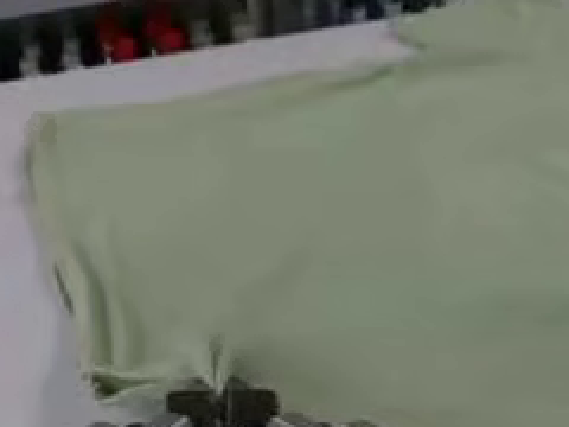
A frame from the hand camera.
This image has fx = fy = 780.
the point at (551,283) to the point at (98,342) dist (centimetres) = 22.6
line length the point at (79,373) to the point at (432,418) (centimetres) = 16.3
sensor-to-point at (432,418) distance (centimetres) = 33.8
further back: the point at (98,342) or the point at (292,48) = point at (292,48)
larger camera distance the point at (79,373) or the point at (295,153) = point at (295,153)
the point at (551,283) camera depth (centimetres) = 41.1
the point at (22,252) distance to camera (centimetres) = 45.4
